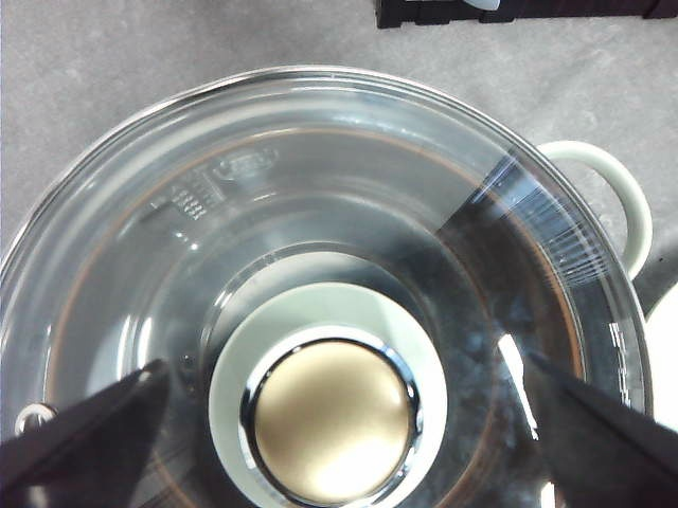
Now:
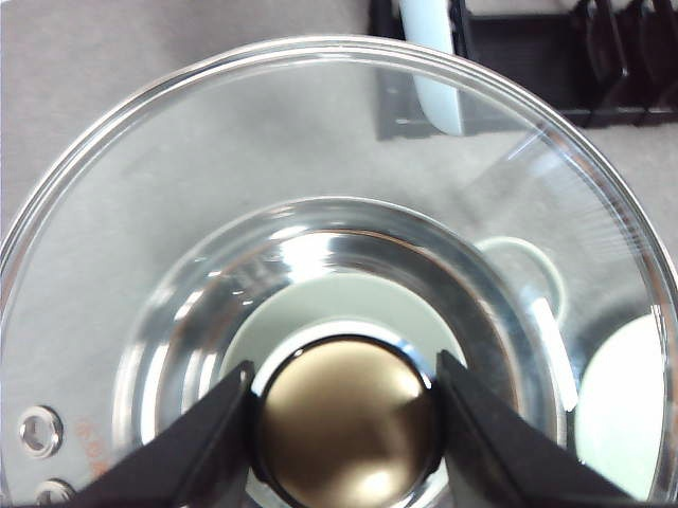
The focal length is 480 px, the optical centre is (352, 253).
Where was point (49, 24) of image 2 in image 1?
out of view
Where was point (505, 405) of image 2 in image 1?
on the gripper
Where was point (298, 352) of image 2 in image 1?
moved
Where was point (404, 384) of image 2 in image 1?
moved
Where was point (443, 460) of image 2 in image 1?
on the gripper
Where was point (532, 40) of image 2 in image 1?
out of view
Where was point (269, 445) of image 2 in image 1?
on the gripper
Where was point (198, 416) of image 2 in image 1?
on the gripper
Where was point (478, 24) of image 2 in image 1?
out of view
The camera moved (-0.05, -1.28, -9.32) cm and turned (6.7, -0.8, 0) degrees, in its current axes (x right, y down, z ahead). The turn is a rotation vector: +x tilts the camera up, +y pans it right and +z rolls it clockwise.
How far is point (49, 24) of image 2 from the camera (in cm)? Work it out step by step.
In image 1: out of view, so can't triangulate
Depth ≈ 46.4 cm
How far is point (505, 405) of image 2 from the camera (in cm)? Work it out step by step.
In image 1: it moves with the camera, so can't triangulate
Depth ≈ 8.0 cm
